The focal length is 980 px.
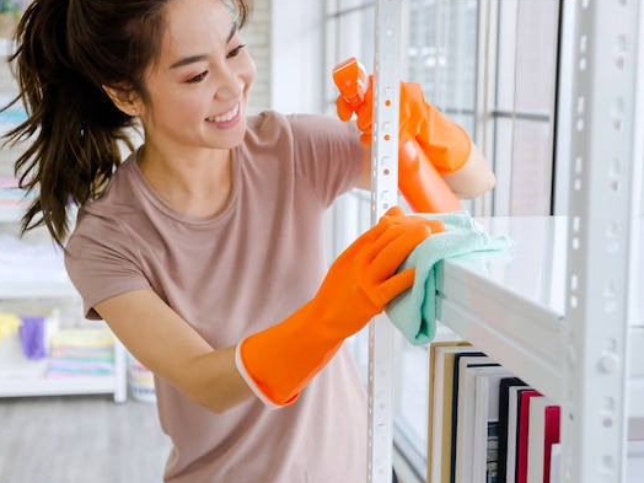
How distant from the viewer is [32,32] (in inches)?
61.7

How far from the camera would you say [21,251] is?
4.48m

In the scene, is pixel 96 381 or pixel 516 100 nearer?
pixel 516 100

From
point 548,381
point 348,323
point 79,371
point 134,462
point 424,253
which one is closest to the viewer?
point 548,381

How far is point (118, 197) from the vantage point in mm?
1556

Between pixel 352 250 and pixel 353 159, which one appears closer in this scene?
pixel 352 250

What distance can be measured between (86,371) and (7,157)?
122 cm

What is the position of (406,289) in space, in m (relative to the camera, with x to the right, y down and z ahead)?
(0.07, 0.04, 0.87)

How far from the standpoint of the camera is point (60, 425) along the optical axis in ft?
13.5

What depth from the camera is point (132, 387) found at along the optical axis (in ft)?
14.9

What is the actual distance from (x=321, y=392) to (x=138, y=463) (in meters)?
2.26

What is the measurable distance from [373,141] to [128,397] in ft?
12.2

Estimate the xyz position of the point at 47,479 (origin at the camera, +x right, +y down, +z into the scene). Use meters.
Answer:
(-1.00, 0.87, 3.55)

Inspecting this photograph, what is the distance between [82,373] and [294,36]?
194 centimetres

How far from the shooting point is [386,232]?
876 millimetres

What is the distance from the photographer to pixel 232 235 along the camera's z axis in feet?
5.22

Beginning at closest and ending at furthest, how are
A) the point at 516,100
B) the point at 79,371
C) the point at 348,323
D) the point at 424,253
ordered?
the point at 424,253
the point at 348,323
the point at 516,100
the point at 79,371

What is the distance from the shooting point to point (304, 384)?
1099 millimetres

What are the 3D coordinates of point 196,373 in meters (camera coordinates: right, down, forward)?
(-0.16, 0.17, 1.26)

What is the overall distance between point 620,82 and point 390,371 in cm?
60

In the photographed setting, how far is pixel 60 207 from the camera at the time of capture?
1618 mm

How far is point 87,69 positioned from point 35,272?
2.98 meters

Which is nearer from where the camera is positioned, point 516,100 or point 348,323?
point 348,323
